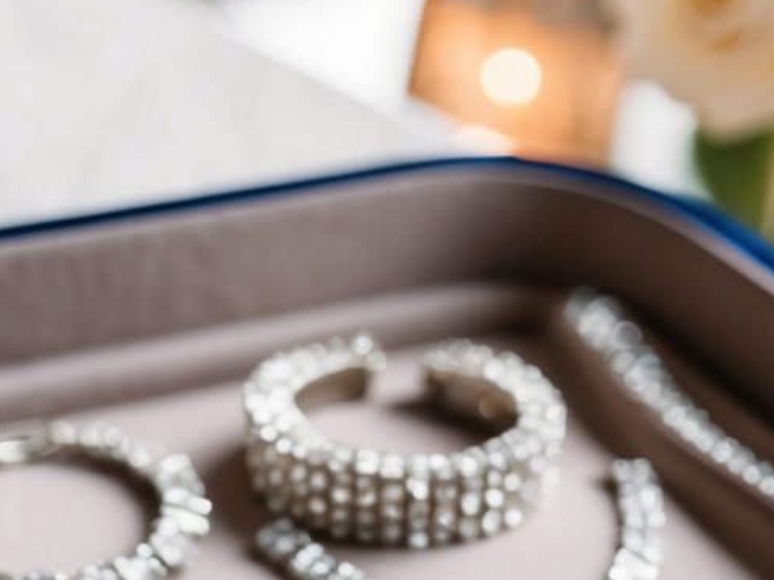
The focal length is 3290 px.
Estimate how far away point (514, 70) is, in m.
0.881
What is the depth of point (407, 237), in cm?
59.5
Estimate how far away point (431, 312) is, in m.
0.599
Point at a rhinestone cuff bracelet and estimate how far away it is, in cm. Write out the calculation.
Pixel: (404, 479)
Edge pixels: (248, 442), (558, 449)
Apparent size = √((558 - 248)² + (449 - 442)²) = 310 px
Actual size ≈ 5.2 cm
Depth = focal length × actual size / apparent size = 3290 × 5.2 / 310 = 55.2 cm
